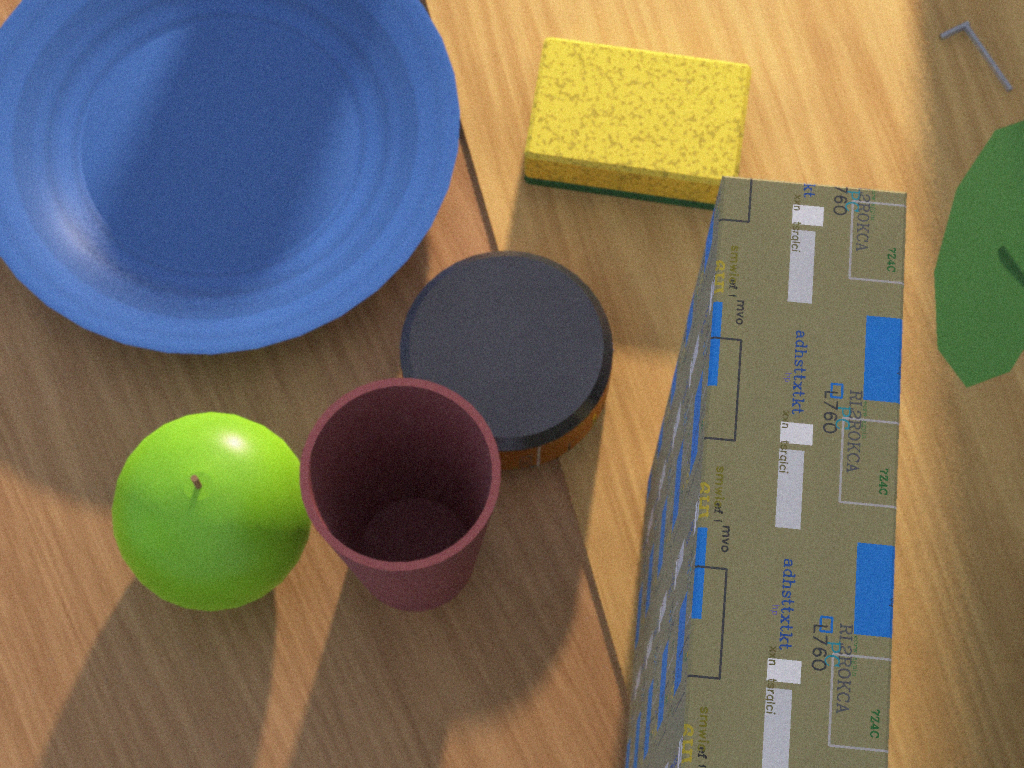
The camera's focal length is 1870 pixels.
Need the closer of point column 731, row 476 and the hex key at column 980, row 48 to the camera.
Point column 731, row 476
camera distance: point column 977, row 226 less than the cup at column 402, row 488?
Yes
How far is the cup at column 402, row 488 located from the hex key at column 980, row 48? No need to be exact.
0.32 meters
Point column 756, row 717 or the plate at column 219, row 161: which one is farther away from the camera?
The plate at column 219, row 161
